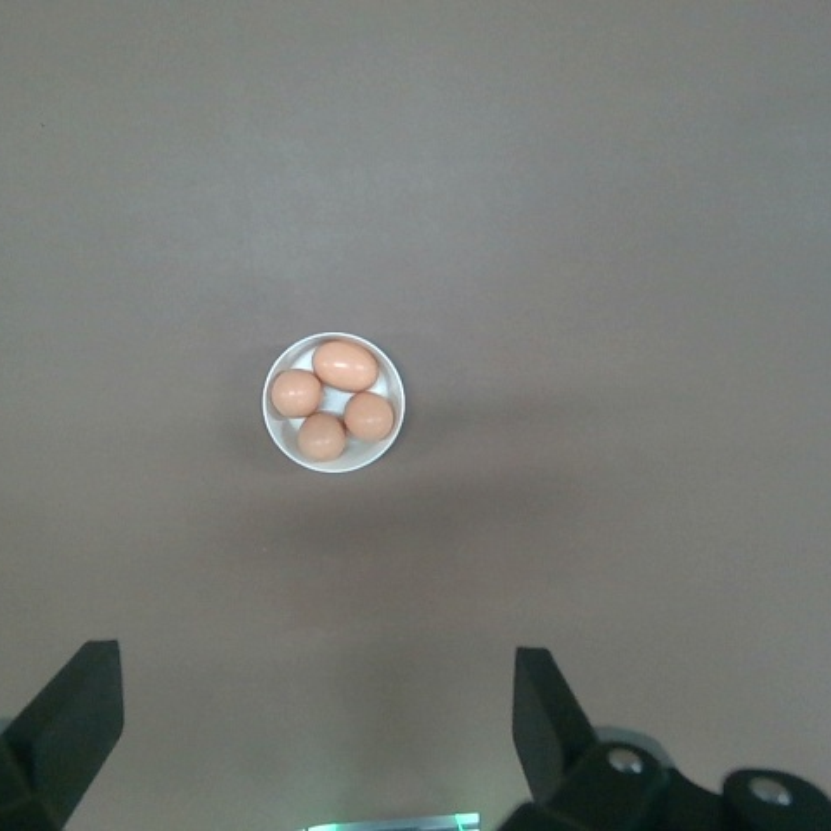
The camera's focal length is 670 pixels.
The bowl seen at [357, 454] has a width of 11.9 centimeters.
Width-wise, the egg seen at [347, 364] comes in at 5.5 centimeters.
